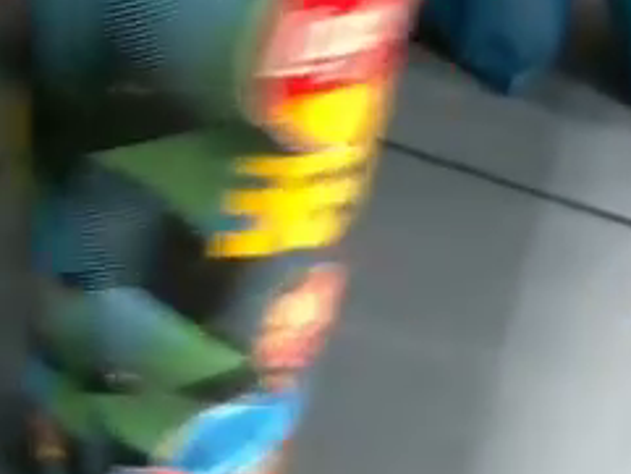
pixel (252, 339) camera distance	17 cm
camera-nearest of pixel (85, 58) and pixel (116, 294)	pixel (85, 58)
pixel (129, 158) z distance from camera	14 cm
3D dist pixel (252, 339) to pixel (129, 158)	5 cm
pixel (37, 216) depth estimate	15 cm
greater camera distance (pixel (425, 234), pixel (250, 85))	pixel (425, 234)
